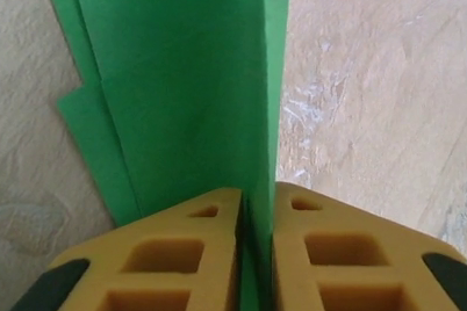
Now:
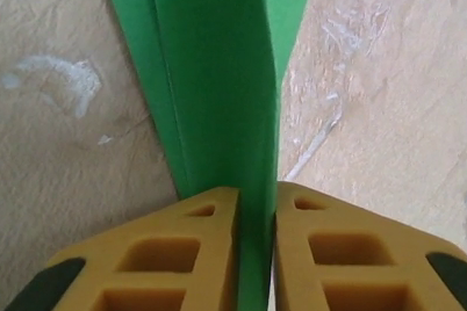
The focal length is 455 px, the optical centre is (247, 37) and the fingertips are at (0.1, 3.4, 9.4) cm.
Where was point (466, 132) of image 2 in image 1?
[433, 175]
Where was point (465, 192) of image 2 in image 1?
[437, 232]
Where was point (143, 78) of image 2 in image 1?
[110, 203]
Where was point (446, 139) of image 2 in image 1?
[414, 187]
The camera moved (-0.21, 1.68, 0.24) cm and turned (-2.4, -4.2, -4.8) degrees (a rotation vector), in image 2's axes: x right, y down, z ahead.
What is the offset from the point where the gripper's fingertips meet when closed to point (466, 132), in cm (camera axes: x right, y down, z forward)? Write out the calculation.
Same point in image 1: (433, 175)
Lens distortion: small
With the camera's turn undone = (433, 175) rotated by (2.4, 4.2, 4.8) degrees = (459, 175)
Disparity in y = 175 − 132 = 43 px
Pixels from centre = 175 − 37 = 138 px
Depth = (focal length × move down − pixels from centre × move ahead) ÷ disparity = (455 × 1.68 − 138 × 0.24) ÷ 43 = (764.4 − 33.12) ÷ 43 = 731.28 ÷ 43 = 17.0 cm
Right of the camera = (x − centre x) × depth ÷ focal length = (466 − 247) × 17.0 ÷ 455 = 8.2 cm
Down from the camera = (y − centre y) × depth ÷ focal length = (132 − 37) × 17.0 ÷ 455 = 3.5 cm
Offset = (right, down, depth) − fingertips = (8.2, 3.5, 17.0) − (0.1, 3.4, 9.4) = (8.1, 0.1, 7.6) cm
Between the fingers? no
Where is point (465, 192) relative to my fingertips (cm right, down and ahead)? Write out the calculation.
Same point in image 1: (437, 232)
Lens distortion: small
With the camera's turn undone = (437, 232) rotated by (2.4, 4.2, 4.8) degrees = (457, 232)
Disparity in y = 232 − 192 = 40 px
Pixels from centre = 232 − 37 = 195 px
Depth = (focal length × move down − pixels from centre × move ahead) ÷ disparity = (455 × 1.68 − 195 × 0.24) ÷ 40 = (764.4 − 46.8) ÷ 40 = 717.6 ÷ 40 = 17.9 cm
Right of the camera ≈ 8.7 cm
Down from the camera ≈ 6.2 cm
Offset = (right, down, depth) − fingertips = (8.7, 6.2, 17.9) − (0.1, 3.4, 9.4) = (8.6, 2.8, 8.5) cm
Between the fingers? no
